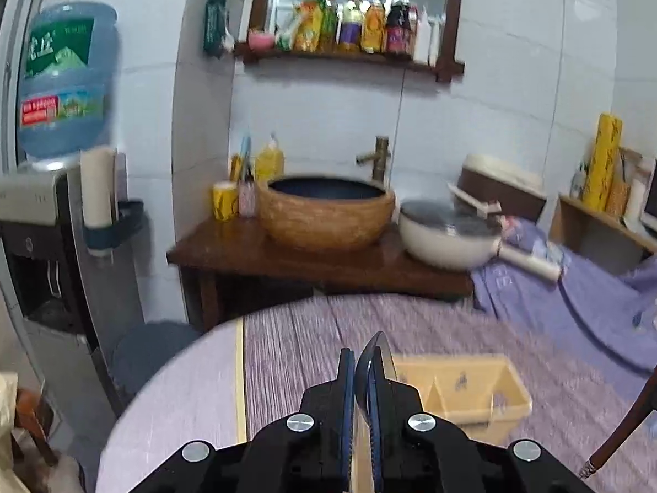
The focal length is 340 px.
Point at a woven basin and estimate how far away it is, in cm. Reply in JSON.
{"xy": [314, 213], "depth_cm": 77.2}
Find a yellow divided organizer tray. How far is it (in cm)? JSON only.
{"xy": [480, 395], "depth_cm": 31.4}
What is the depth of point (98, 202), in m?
0.559
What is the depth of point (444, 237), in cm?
78.6
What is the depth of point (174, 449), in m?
0.310
